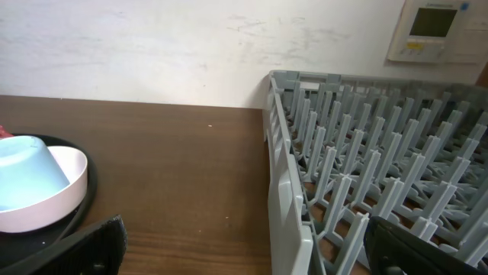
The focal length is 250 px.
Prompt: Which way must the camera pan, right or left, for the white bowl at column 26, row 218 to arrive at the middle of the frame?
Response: left

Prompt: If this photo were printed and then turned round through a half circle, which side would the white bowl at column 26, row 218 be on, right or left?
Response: right

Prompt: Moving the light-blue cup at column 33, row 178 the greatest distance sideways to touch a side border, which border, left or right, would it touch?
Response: right

